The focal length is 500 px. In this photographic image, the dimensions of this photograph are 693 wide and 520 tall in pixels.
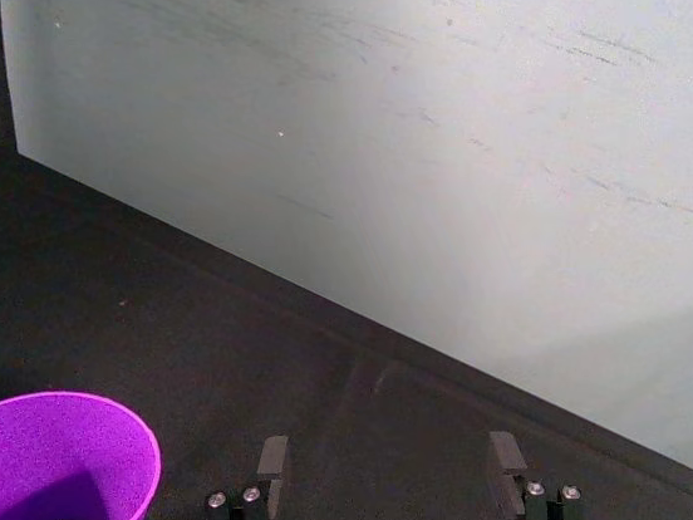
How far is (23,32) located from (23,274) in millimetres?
667

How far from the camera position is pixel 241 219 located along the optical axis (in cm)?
79.4

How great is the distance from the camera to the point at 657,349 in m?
0.646

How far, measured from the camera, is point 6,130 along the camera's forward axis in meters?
0.768

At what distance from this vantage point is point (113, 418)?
17.1 centimetres

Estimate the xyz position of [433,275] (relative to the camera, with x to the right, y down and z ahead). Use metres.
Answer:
(0.127, 0.023, 0.716)

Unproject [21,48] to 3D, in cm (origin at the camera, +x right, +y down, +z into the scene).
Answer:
(-53.4, -34.9, 82.1)

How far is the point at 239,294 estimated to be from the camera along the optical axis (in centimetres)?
40.0

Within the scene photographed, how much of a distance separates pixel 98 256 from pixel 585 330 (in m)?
0.602

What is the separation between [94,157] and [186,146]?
192 mm

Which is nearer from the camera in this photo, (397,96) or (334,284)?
(397,96)

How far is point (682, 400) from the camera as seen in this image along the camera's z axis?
2.158 ft

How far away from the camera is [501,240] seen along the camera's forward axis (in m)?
0.666

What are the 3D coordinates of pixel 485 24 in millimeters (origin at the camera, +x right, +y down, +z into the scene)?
(165, -280, 586)

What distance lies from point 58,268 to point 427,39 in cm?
48.7

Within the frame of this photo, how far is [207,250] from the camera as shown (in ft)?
1.447

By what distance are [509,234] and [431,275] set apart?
12.5 centimetres

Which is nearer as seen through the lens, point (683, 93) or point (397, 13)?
point (683, 93)

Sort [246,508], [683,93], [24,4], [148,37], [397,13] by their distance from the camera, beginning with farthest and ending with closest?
1. [24,4]
2. [148,37]
3. [397,13]
4. [683,93]
5. [246,508]

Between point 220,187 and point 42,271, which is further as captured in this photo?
point 220,187

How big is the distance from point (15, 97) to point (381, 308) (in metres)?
0.727

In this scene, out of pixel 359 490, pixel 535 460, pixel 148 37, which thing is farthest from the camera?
pixel 148 37

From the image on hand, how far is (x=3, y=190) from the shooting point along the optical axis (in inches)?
17.06
